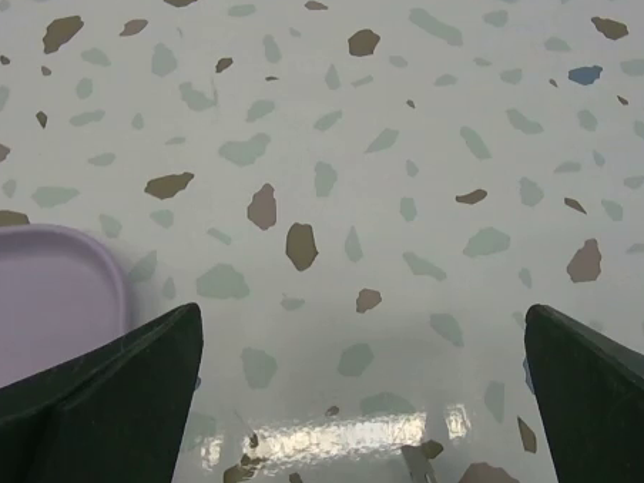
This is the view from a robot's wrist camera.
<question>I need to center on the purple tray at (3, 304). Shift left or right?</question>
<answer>left</answer>
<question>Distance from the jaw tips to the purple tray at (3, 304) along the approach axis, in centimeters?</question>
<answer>around 3.0 centimeters</answer>
